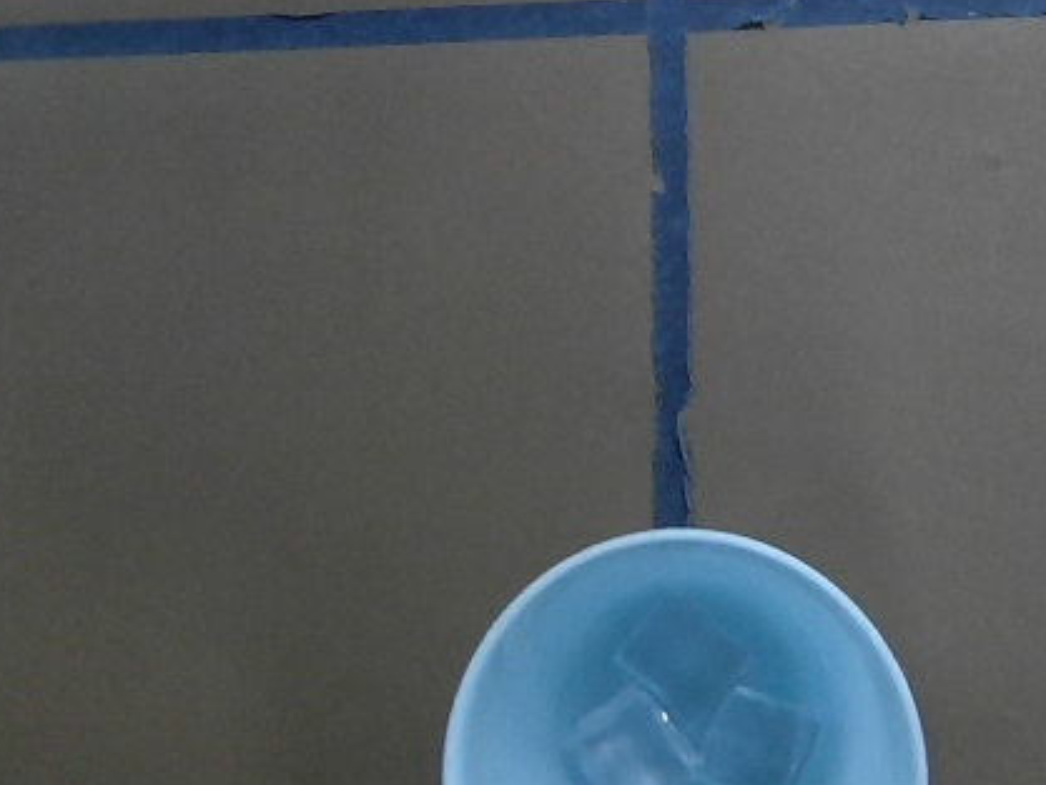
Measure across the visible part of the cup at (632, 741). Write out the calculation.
Actual size ~ 7.7 cm
Endpoints: (445, 741), (924, 741)
Size in pixels = 924 - 445 = 479 px
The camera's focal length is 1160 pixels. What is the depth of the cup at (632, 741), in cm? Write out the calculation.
Depth = focal length * actual size / size in pixels = 1160 * 7.7 / 479 = 18.6 cm
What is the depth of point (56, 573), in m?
0.280
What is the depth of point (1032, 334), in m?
0.276
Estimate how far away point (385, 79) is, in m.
0.297
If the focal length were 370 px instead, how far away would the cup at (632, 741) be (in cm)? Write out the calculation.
Depth = focal length * actual size / size in pixels = 370 * 7.7 / 479 = 5.9 cm
